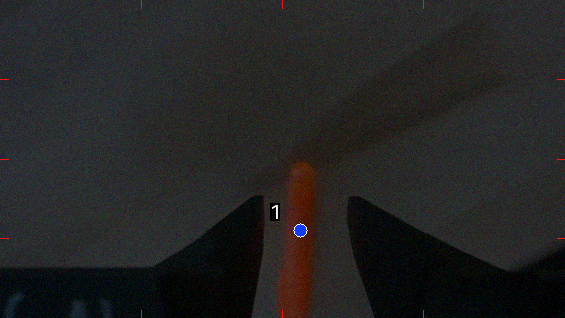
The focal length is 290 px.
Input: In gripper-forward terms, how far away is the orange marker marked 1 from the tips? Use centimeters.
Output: 1.4
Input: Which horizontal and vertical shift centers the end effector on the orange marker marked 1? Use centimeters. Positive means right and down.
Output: -0.3, 1.8
